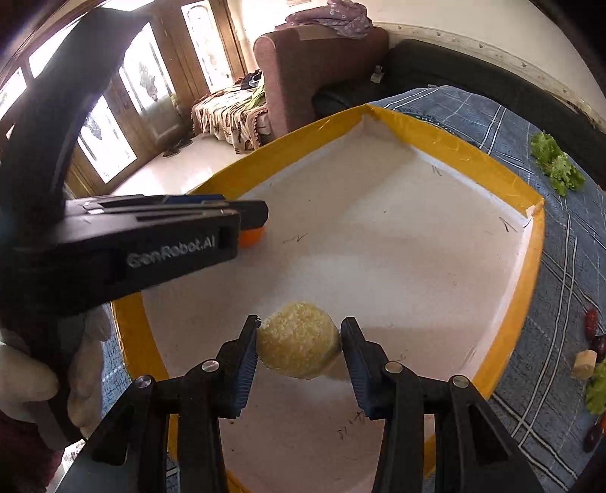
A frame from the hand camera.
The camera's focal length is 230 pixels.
Of the orange seen at (251, 237) and the rough yellow round fruit seen at (298, 351), the camera is farther from the orange.
The camera is separated from the tray seen at (455, 152) by 6.9 inches.
From the viewpoint of this photo, the spot at pixel (306, 259) is 6.4 inches away.
